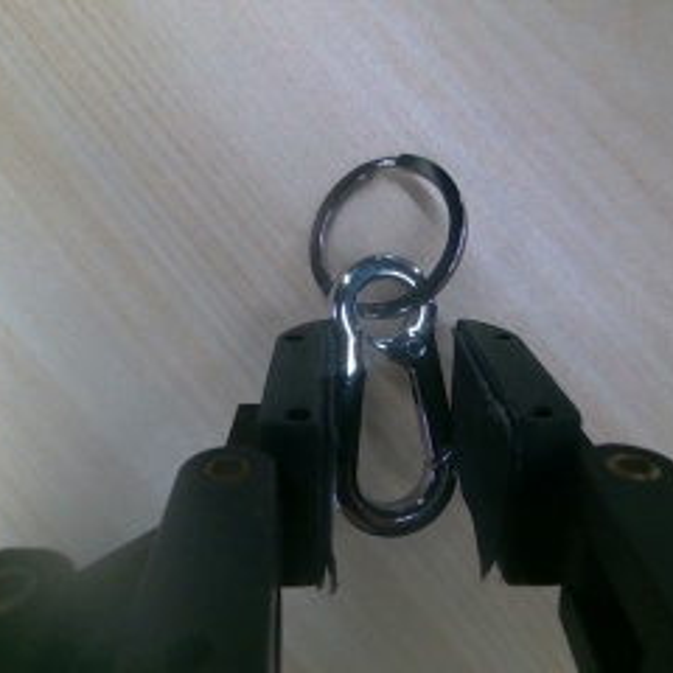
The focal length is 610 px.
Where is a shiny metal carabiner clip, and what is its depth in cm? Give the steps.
Position in the image: (391, 520)
Edge pixels: (391, 256), (396, 533)
Apparent size = √((396 − 391)² + (533 − 256)²) = 277 px
Physical size ≈ 4.4 cm
Distance = focal length × physical size ÷ apparent size = 610 × 4.4 ÷ 277 = 9.7 cm
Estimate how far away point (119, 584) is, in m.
0.064
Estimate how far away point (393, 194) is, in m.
0.116
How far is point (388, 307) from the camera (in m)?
0.093
